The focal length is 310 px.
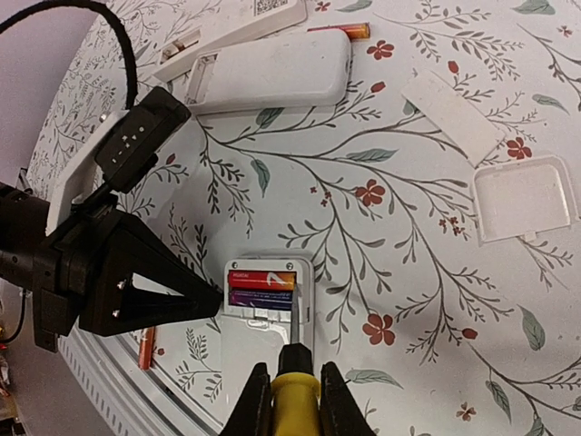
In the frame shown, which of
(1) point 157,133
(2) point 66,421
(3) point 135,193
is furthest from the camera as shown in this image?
(2) point 66,421

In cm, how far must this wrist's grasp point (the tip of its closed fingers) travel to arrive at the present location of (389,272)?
8.2

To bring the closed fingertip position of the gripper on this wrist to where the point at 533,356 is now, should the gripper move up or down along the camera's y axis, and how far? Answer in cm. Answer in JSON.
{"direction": "down", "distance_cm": 1.9}

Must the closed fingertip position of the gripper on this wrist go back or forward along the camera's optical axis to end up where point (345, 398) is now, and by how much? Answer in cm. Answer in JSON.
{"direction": "back", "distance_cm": 2.8}

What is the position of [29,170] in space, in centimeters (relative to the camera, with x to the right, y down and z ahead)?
(-48.9, -8.6, 42.9)

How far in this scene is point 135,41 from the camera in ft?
1.034

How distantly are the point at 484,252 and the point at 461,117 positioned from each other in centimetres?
7.3

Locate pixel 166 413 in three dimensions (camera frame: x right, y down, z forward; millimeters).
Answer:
(-103, 161, 204)

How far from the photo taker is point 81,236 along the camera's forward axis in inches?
5.09

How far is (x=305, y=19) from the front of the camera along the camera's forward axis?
205 mm

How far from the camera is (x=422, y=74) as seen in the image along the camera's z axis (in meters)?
0.159

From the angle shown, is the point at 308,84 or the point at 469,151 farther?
the point at 308,84

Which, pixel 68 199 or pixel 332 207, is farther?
pixel 332 207

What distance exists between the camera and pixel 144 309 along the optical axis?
16.7 cm

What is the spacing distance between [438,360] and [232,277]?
12.4cm

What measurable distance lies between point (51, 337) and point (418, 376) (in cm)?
19.1

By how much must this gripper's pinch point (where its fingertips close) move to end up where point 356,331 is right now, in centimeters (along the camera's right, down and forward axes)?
(3.3, 1.0, 6.4)

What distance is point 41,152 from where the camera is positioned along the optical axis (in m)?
0.409

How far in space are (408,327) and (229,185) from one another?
0.471 feet

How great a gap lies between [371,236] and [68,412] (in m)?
0.433

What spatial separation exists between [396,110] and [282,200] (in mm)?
87

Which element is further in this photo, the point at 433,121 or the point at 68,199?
the point at 433,121

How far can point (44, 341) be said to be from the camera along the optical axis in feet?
0.379

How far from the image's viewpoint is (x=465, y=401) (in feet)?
0.409

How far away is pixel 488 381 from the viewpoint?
12.2 centimetres

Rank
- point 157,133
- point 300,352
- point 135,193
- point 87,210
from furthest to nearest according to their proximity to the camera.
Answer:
point 135,193, point 87,210, point 157,133, point 300,352

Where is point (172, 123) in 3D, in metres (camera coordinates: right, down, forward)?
(-0.057, -0.044, 0.135)
